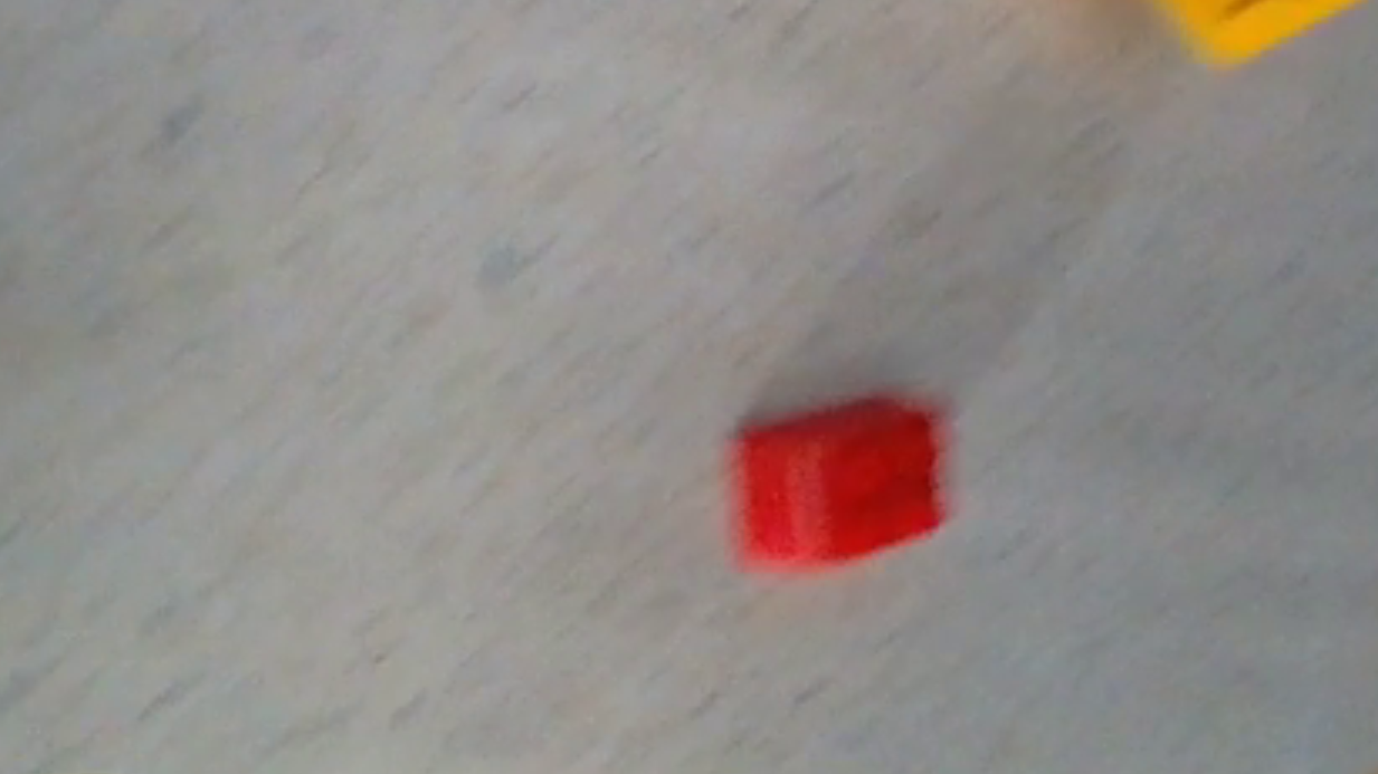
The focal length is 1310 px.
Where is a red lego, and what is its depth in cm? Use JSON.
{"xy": [833, 484], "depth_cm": 29.4}
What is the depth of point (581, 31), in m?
0.26
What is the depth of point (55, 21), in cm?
21.0
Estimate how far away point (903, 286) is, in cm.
32.0
